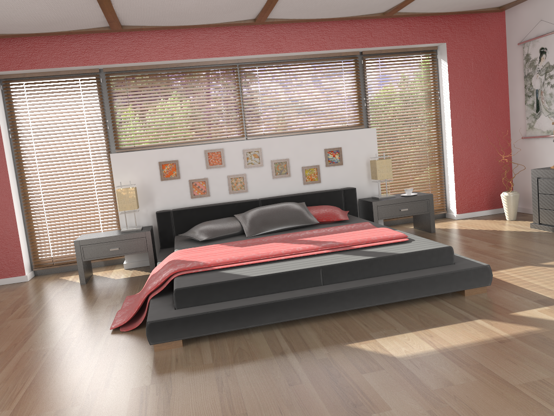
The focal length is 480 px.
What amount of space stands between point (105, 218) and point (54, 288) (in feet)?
3.25

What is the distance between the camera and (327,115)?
5.59 metres

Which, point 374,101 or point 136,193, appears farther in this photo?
point 374,101

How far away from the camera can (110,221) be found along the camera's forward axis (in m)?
5.21

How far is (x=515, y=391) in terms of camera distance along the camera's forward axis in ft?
6.35

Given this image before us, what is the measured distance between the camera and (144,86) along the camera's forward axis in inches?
205

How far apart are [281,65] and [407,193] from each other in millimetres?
2009

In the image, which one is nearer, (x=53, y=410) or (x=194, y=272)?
(x=53, y=410)

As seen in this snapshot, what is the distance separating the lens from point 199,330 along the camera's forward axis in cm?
275

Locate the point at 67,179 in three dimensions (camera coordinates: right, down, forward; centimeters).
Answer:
(-222, -30, 509)

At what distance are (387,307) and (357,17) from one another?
3.33 m

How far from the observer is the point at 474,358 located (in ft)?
7.40

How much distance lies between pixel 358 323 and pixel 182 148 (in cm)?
293

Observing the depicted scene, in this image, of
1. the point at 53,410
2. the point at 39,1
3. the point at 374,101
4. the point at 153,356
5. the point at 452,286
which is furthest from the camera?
the point at 374,101

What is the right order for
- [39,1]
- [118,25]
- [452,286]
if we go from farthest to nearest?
[118,25], [39,1], [452,286]

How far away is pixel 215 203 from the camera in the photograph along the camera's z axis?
16.4 feet

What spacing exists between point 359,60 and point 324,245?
3044 millimetres

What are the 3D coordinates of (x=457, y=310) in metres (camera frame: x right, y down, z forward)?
(1.09, 0.61, 2.89)

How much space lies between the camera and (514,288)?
3.16m

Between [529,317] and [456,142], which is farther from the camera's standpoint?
[456,142]

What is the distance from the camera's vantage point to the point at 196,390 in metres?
2.22

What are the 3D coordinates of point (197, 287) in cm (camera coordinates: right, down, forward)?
(-48, 48, 288)

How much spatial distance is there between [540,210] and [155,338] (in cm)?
400
